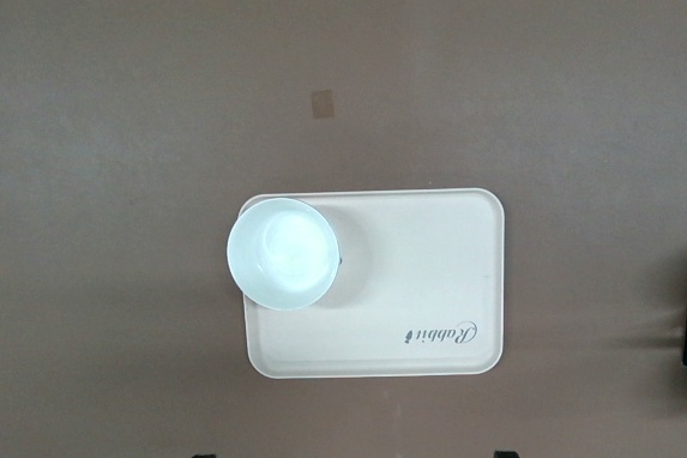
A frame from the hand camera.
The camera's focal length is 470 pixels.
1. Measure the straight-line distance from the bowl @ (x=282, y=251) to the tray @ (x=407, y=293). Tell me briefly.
Roughly 0.153 m.
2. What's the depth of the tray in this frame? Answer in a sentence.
The depth is 0.554 m.
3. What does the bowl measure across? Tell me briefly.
0.116 m wide.
